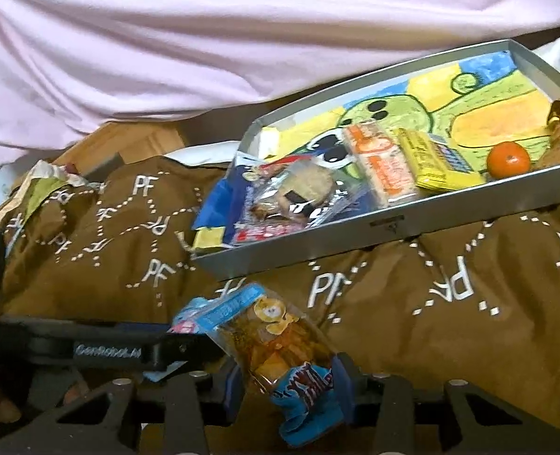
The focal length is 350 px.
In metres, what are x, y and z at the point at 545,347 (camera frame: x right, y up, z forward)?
(0.124, -0.051, 0.121)

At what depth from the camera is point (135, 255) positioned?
0.348 metres

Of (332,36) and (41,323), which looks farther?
(332,36)

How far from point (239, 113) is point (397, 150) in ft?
0.963

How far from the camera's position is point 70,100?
0.519m

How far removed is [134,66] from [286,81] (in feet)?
0.726

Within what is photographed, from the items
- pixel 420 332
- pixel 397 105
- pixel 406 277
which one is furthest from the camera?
pixel 397 105

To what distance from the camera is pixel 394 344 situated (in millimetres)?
175

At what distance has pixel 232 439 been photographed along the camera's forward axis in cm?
16.2

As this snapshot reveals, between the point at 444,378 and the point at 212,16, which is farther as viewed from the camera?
the point at 212,16

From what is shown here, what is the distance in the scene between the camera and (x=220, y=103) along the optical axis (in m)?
0.444

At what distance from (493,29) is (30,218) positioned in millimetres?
627

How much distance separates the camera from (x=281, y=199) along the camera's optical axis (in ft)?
0.911

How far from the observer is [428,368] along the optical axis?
0.152m

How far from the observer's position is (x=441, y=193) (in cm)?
19.7

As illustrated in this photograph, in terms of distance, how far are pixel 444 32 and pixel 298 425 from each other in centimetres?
41.2

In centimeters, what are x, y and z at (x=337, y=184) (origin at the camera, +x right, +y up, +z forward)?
(4.4, 3.3, 26.5)

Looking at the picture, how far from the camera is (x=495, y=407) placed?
6.5 cm

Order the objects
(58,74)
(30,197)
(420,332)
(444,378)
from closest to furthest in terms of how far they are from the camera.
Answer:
(444,378) → (420,332) → (30,197) → (58,74)

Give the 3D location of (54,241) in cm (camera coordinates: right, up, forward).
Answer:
(-29.4, -0.8, 38.9)

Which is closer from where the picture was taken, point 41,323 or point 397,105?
point 41,323

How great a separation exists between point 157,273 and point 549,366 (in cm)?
32.0

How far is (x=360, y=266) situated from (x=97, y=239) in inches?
11.97
